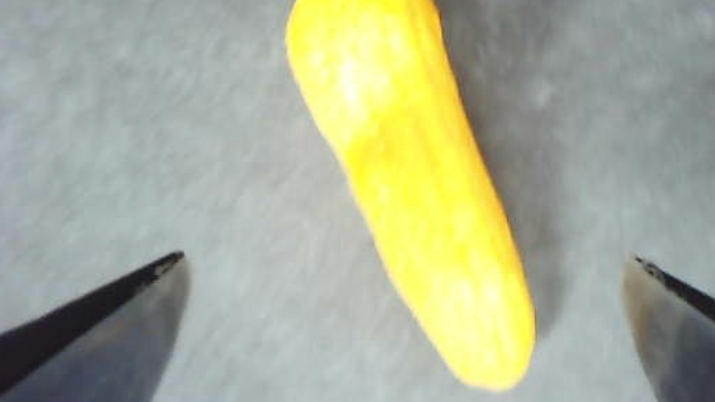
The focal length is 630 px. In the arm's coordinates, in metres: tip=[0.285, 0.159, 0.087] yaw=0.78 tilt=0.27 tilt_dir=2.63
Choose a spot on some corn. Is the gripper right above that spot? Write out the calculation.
Corn: pixel (408, 179)
Spot straight below the gripper: (428, 225)
Gap right in the image ≈ -0.006 m
Gap up in the image ≈ 0.013 m
Image right, in the arm's axes = (cos(yaw), sin(yaw)) = (cos(0.78), sin(0.78)) = (0.711, 0.703)
Image up, in the arm's axes = (-sin(yaw), cos(yaw)) = (-0.703, 0.711)
Move = gap right × image right + gap up × image up = -0.006 × (0.711, 0.703) + 0.013 × (-0.703, 0.711) = (-0.013, 0.005) m
New position = tip + move = (0.285, 0.159) + (-0.013, 0.005) = (0.272, 0.164) m
Distance to move = √((-0.013)² + 0.005²) = 0.014 m
Lined up (within 0.02 m)? 0.014 < 0.02, so yes
